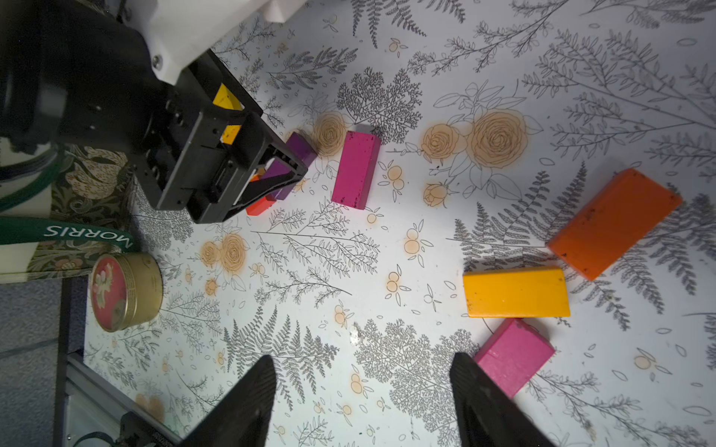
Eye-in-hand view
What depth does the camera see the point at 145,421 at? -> 37.1 cm
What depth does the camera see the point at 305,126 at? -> 25.7 cm
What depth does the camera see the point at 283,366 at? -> 26.7 cm
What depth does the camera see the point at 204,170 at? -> 13.0 cm
